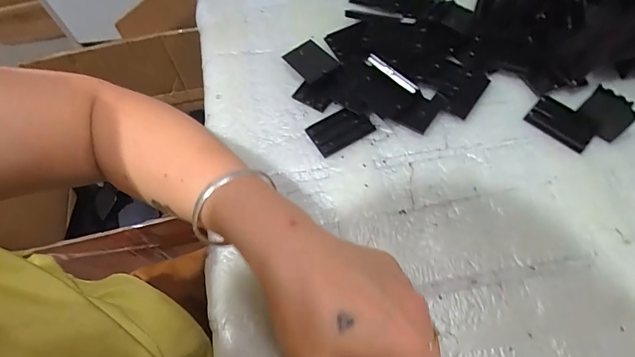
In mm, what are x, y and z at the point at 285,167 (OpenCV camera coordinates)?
(-28, -10, 320)

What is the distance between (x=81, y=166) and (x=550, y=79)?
0.399 metres

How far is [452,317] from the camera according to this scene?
0.864 feet

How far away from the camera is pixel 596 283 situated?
0.892 feet

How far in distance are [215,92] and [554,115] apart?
31.2 centimetres

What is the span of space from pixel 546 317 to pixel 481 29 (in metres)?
0.265

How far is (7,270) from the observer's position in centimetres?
18.6

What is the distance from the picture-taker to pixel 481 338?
25.6 centimetres

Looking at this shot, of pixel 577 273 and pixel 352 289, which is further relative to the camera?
pixel 577 273

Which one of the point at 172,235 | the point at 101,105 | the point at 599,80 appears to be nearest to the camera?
the point at 101,105

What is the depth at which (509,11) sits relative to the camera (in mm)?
361

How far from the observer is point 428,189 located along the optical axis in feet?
1.013

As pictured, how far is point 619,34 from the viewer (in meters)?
0.314

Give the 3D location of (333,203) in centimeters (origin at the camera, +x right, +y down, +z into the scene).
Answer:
(1.3, 2.1, 30.5)

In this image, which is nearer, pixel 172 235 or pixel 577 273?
pixel 577 273

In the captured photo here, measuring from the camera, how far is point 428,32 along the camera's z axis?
1.184 feet

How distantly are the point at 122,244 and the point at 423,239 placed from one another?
0.610m

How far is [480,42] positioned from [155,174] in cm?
31.9

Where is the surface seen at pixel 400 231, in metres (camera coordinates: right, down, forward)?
(0.067, 0.043, 0.295)

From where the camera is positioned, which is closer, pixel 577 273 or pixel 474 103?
pixel 577 273

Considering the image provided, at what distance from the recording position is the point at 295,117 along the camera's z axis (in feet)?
1.130

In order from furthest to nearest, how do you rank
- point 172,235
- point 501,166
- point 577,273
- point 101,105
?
point 172,235 > point 501,166 > point 577,273 > point 101,105

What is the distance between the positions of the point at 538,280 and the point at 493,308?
1.69 inches
